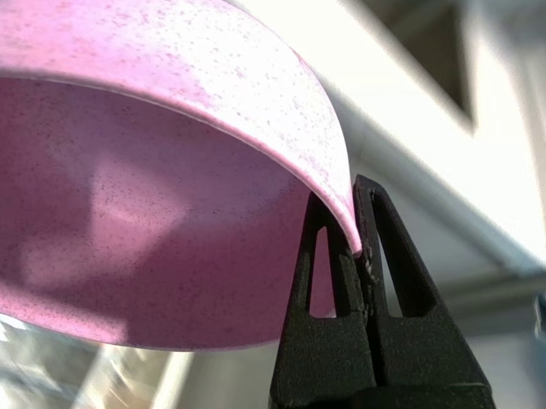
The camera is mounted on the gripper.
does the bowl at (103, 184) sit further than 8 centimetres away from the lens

Yes

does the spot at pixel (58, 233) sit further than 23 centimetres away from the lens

No

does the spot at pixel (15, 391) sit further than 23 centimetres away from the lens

Yes

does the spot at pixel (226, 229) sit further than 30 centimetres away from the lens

No

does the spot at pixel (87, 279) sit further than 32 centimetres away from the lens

No

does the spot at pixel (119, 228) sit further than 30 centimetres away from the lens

No

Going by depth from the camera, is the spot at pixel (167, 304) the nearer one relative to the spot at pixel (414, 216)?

Yes

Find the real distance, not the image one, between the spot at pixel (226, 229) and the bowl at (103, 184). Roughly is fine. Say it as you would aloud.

Five centimetres

